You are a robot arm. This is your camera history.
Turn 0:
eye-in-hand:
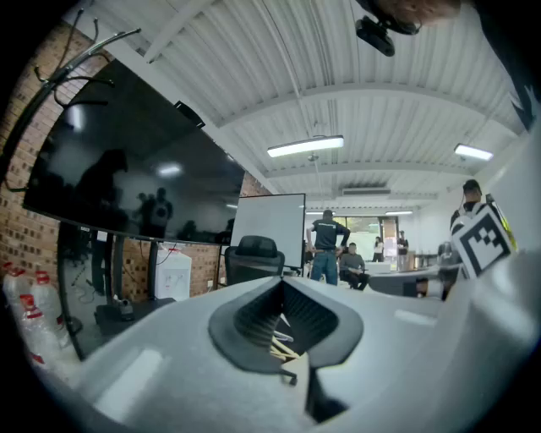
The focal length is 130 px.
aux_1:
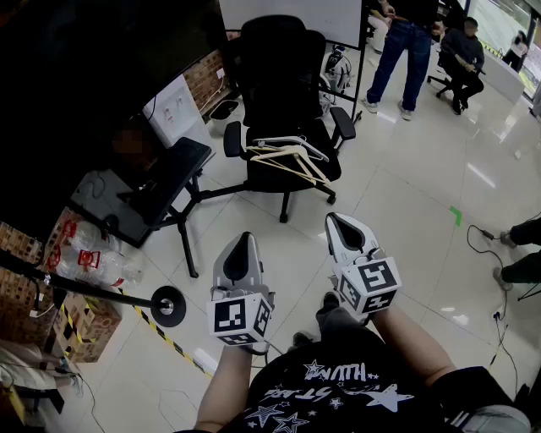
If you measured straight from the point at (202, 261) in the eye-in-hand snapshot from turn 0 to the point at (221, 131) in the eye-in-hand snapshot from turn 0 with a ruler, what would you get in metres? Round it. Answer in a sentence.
The distance is about 1.9 metres.
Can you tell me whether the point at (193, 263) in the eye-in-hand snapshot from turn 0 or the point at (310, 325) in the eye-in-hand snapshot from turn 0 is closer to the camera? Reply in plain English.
The point at (310, 325) in the eye-in-hand snapshot from turn 0, by the look of it.
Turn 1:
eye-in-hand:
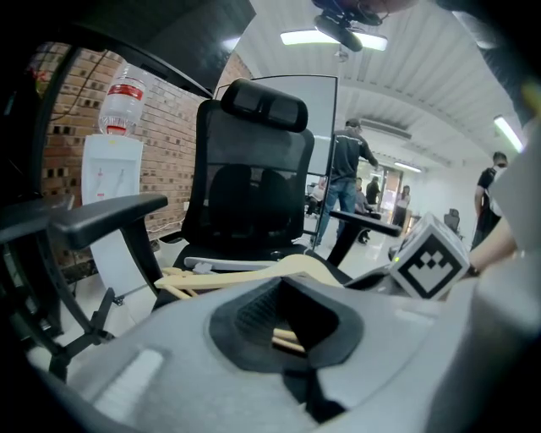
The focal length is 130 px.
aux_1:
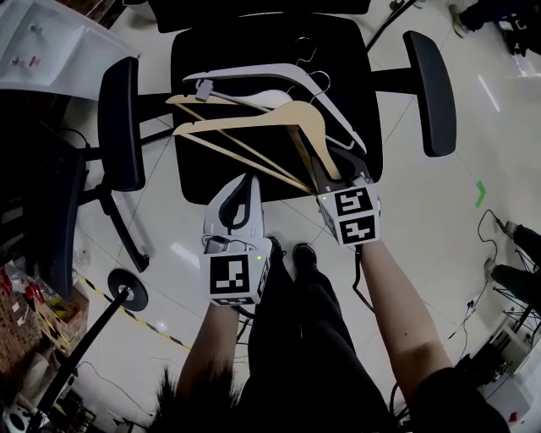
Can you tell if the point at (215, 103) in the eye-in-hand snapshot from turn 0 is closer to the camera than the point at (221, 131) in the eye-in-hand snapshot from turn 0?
Yes.
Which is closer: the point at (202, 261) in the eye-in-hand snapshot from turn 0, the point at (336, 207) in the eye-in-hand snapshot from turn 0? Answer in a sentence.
The point at (202, 261) in the eye-in-hand snapshot from turn 0 is nearer.
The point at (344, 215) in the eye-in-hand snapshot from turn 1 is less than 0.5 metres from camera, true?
Yes.
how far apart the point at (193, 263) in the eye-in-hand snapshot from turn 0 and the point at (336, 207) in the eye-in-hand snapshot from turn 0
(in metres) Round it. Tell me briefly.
Around 4.6 metres.
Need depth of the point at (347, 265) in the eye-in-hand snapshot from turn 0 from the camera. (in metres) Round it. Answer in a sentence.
I'd say 2.3 metres.
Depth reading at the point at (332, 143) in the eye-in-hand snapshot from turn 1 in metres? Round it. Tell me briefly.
About 0.7 metres.
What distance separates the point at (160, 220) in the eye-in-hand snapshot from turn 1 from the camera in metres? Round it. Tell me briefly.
Around 0.9 metres.
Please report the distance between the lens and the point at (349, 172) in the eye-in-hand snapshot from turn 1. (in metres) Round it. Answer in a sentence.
It's roughly 1.2 metres from the lens.
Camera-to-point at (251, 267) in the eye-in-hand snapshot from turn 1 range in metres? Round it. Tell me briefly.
About 0.3 metres from the camera.
